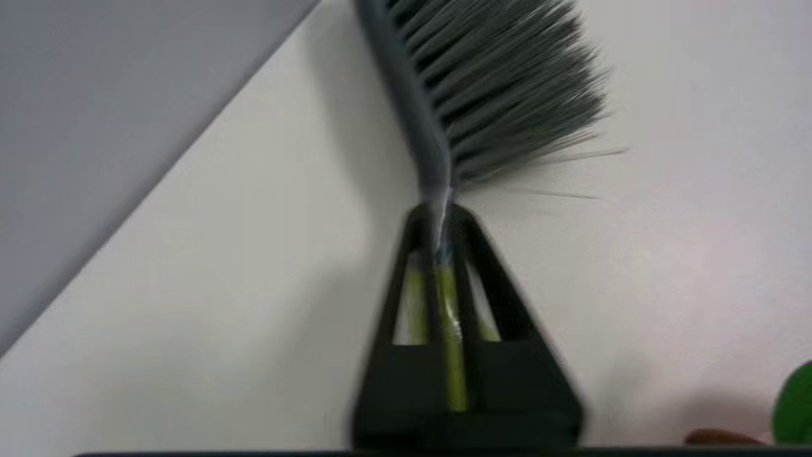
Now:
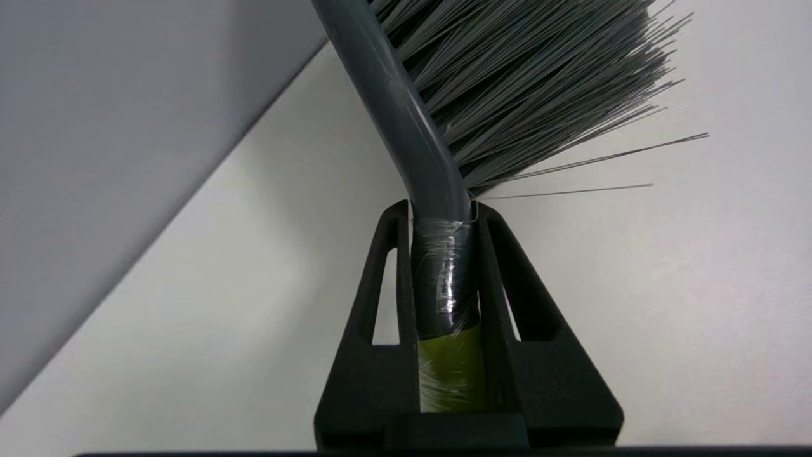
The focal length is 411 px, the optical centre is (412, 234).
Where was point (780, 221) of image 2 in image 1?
[748, 167]
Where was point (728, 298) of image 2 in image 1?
[698, 237]
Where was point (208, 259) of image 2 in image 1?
[205, 202]
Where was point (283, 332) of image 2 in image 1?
[278, 270]
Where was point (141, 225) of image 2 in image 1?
[140, 167]
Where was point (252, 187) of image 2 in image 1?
[248, 134]
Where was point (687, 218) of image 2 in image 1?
[664, 164]
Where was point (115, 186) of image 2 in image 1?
[115, 123]
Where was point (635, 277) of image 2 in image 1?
[613, 218]
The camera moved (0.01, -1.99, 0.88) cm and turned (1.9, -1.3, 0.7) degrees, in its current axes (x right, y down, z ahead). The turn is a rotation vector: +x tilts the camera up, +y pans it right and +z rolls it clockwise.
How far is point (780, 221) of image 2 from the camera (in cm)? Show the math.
Match in image 1: (748, 167)
Lens distortion: small
Without the rotation = (748, 167) rotated by (-1.9, 1.3, -0.7) degrees = (761, 176)
Disparity in y = 176 - 221 = -45 px
Pixels from centre = 176 - 234 = -58 px
Depth = (focal length × move down - pixels from centre × move ahead) / disparity = (411 × (-1.99) - (-58) × 0.88) / (-45) = (-817.89 - (-51.04)) / (-45) = -766.85 / (-45) = 17.0 cm
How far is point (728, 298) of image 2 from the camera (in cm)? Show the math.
Match in image 1: (698, 237)
Lens distortion: small
Without the rotation = (698, 237) rotated by (-1.9, 1.3, -0.7) degrees = (712, 247)
Disparity in y = 247 - 298 = -51 px
Pixels from centre = 247 - 234 = 13 px
Depth = (focal length × move down - pixels from centre × move ahead) / disparity = (411 × (-1.99) - 13 × 0.88) / (-51) = (-817.89 - 11.44) / (-51) = -829.33 / (-51) = 16.3 cm
